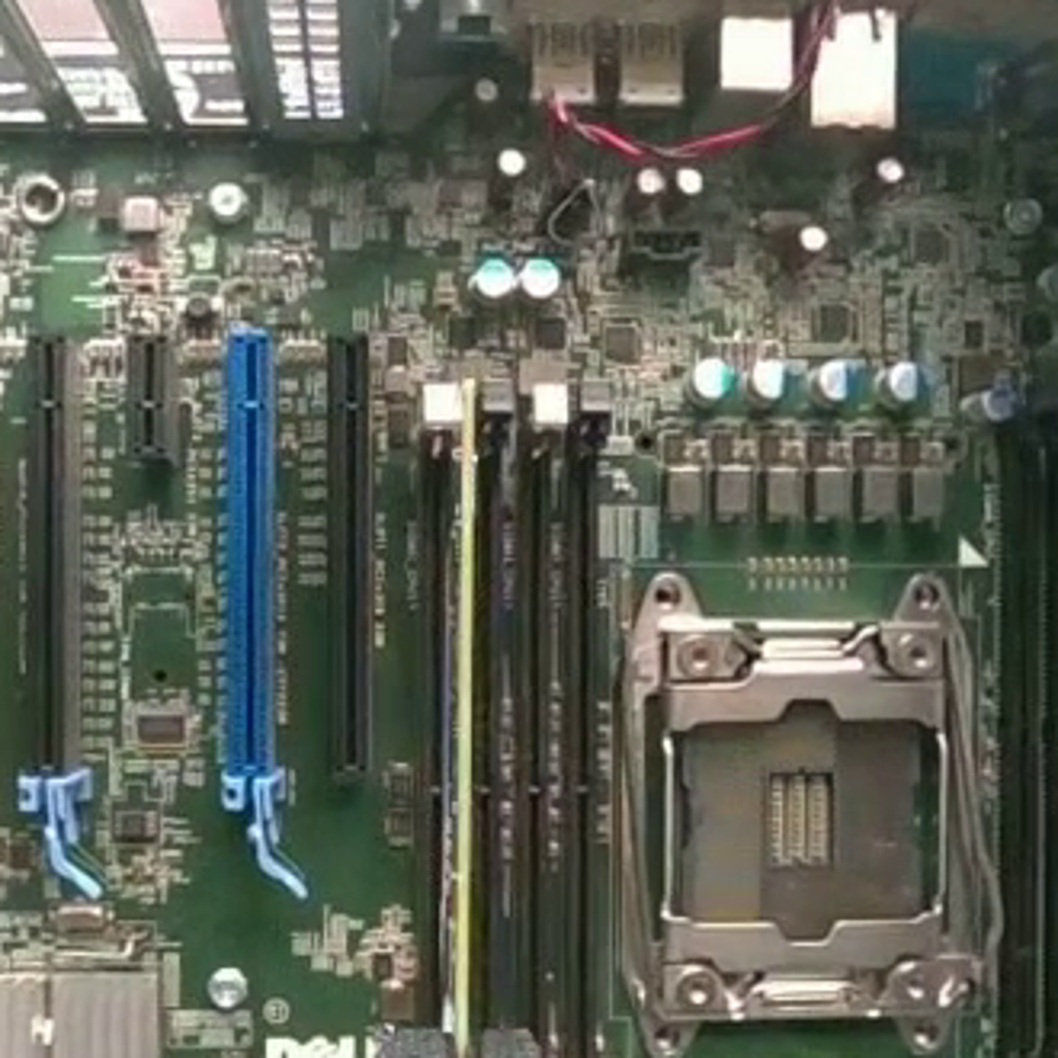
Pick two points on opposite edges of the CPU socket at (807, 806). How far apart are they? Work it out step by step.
Physical size ≈ 8.3 cm
Edge pixels: (807, 623), (807, 1017)
Apparent size = 1017 - 623 = 394 px
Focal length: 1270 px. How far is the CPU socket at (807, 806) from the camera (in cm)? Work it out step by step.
Distance = focal length · physical size / apparent size = 1270 · 8.3 / 394 = 26.8 cm
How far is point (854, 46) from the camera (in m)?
0.240
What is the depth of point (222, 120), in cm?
25.8
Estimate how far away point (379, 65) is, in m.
0.231
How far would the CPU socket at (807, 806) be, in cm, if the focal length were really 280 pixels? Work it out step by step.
Distance = focal length · physical size / apparent size = 280 · 8.3 / 394 = 5.9 cm
